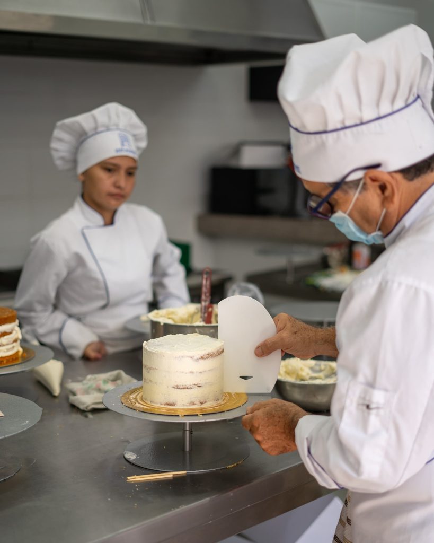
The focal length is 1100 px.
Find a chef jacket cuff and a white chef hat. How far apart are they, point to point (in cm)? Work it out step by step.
Chef jacket cuff: at (305, 448), depth ≈ 191.0 cm
White chef hat: at (97, 137), depth ≈ 324.6 cm
Offset in the image plane ≈ 87.0 cm
Depth offset = 324.6 − 191.0 = 133.6 cm
Straight-line distance = √(offset in the image plane² + depth offset²) = √(87.0² + 133.6²) = 159.4 cm
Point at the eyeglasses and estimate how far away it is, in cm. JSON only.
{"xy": [324, 202], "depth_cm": 191.8}
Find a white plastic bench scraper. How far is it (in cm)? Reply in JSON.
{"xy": [243, 344], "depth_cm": 222.7}
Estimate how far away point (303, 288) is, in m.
4.26
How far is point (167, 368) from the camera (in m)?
2.10
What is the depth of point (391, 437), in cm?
180.2
